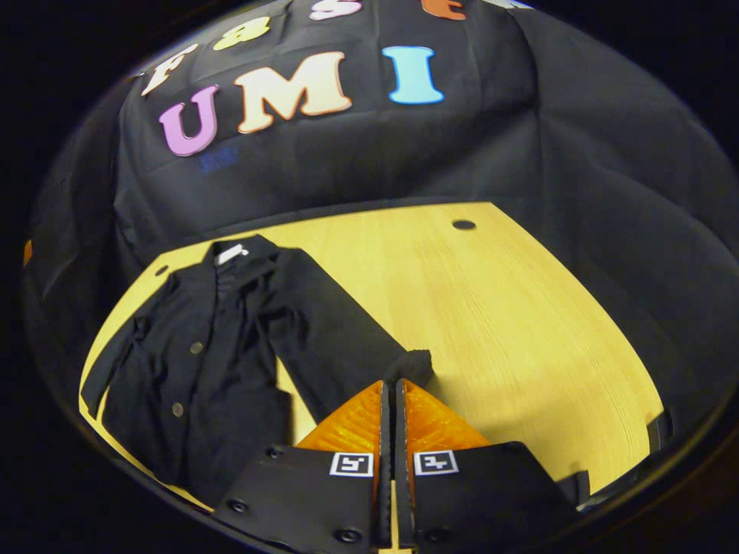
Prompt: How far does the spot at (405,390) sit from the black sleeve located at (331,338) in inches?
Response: ~7.7 inches.

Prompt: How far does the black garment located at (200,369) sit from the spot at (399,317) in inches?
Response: ~11.8 inches.

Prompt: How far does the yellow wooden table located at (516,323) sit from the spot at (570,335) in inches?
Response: ~3.3 inches.

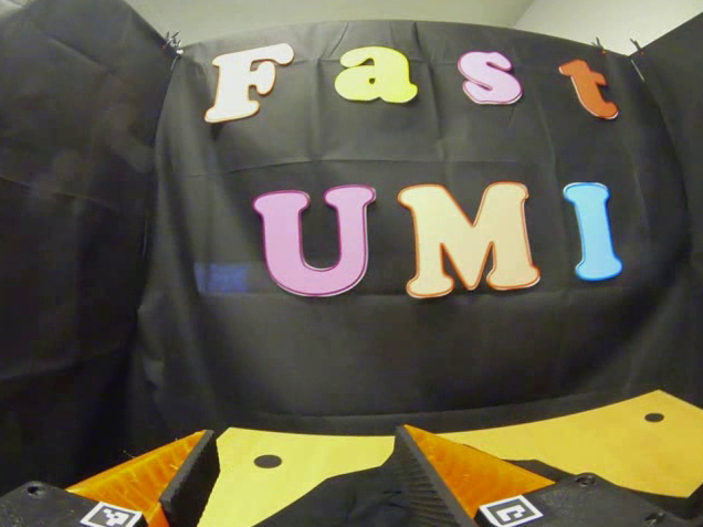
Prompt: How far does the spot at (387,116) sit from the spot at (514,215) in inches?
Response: ~17.2 inches.

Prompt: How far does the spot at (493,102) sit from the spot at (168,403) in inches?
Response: ~51.2 inches.

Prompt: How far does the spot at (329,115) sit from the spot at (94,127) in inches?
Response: ~23.4 inches.

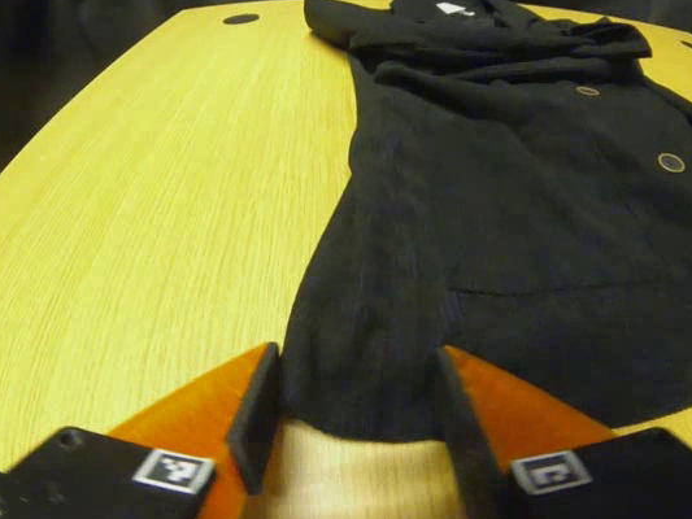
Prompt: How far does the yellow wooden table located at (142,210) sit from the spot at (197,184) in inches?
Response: ~1.5 inches.

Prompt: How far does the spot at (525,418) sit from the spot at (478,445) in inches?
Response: ~0.7 inches.

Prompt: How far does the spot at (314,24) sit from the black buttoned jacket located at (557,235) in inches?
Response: ~13.3 inches.

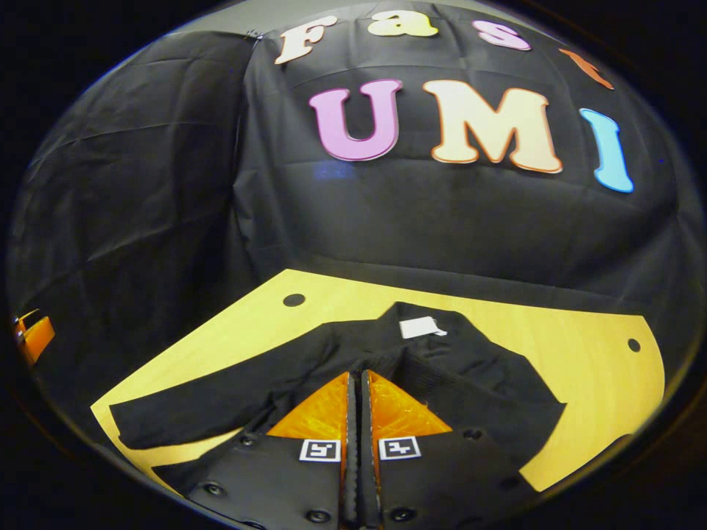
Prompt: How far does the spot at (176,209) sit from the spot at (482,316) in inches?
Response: ~36.0 inches.

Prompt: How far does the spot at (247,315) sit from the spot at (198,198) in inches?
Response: ~20.6 inches.

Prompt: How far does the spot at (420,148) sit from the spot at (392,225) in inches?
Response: ~10.7 inches.

